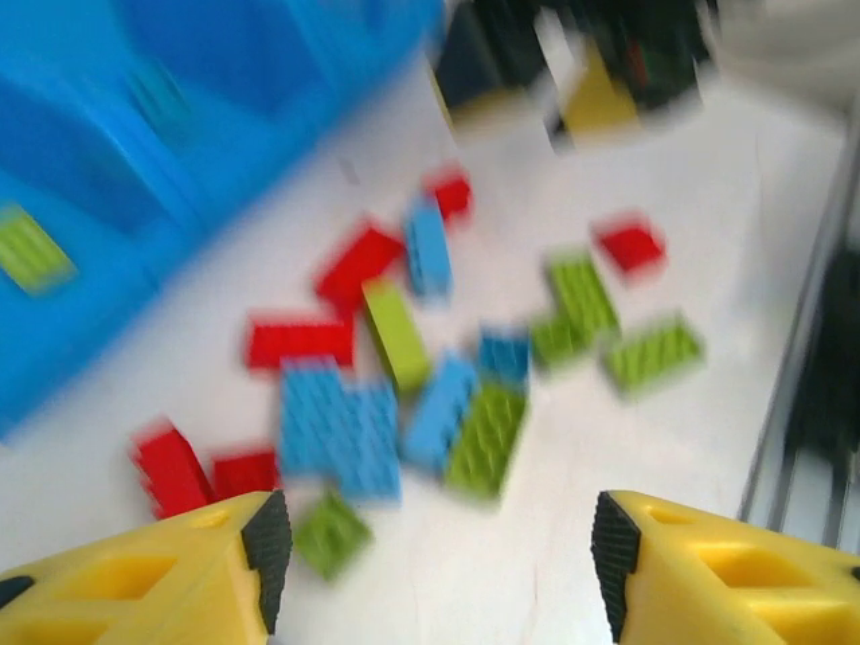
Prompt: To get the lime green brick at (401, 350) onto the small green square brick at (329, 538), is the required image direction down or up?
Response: Down.

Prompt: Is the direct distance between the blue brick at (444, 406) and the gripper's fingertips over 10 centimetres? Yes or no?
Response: Yes.

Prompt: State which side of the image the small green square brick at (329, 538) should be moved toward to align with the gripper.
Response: Right.

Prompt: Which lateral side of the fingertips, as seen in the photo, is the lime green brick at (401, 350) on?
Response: Left.

